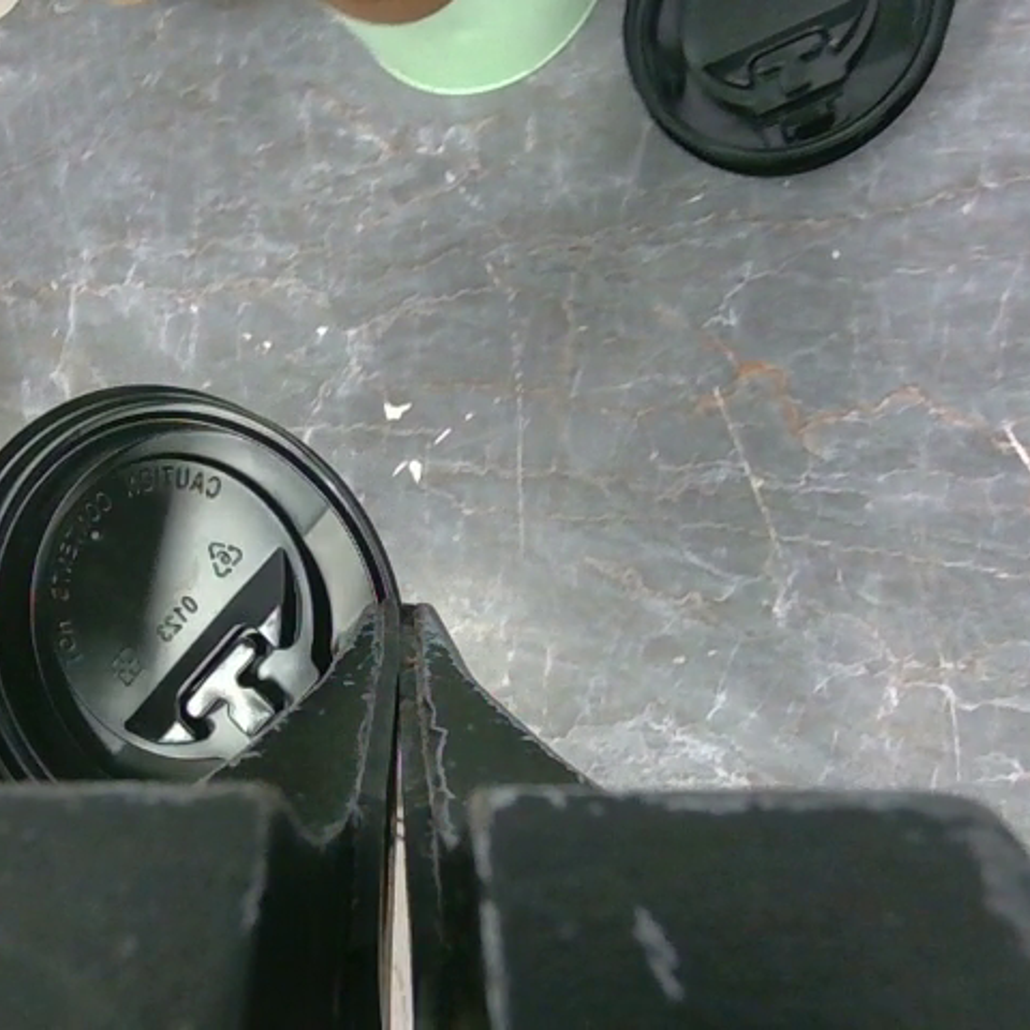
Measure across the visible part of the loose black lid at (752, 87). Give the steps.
Real span ~ 8.4 cm
Edges: (634, 87), (919, 87)
Span in pixels = 919 - 634 = 285 px
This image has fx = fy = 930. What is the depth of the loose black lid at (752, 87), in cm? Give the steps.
Depth = focal length * real span / span in pixels = 930 * 8.4 / 285 = 27.4 cm
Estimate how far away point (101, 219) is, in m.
0.421
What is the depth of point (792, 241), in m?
0.312
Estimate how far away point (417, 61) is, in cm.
33.0
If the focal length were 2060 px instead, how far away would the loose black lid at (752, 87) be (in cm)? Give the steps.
Depth = focal length * real span / span in pixels = 2060 * 8.4 / 285 = 60.7 cm
